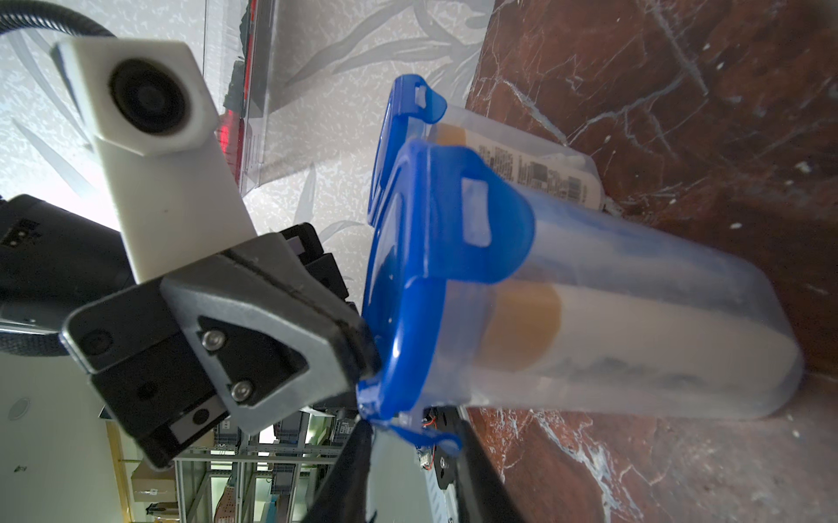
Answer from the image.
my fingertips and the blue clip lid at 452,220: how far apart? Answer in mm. 67 millimetres
